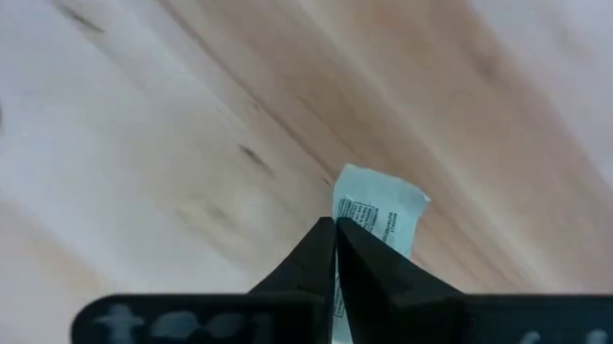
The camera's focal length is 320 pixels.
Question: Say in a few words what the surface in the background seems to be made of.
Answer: Light-coloured wood

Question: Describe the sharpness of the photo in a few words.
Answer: Blurry and soft

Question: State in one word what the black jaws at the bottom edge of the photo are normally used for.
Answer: Gripping

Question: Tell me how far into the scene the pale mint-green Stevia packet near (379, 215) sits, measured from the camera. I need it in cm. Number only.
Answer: 11.5

